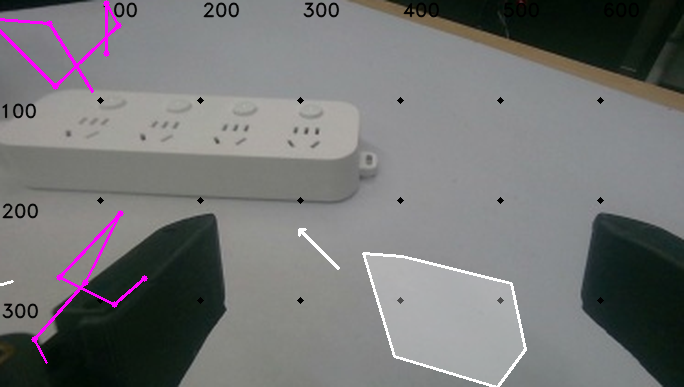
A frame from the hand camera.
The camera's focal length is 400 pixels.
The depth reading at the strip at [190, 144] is 22.7 cm.
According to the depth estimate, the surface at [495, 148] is 29.1 cm from the camera.
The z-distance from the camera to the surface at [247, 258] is 20.5 cm.
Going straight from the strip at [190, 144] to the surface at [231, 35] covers 26.3 cm.
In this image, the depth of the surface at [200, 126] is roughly 24.2 cm.
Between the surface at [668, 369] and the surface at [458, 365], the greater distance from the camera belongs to the surface at [458, 365].
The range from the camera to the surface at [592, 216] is 23.7 cm.
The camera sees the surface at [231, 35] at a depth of 44.4 cm.
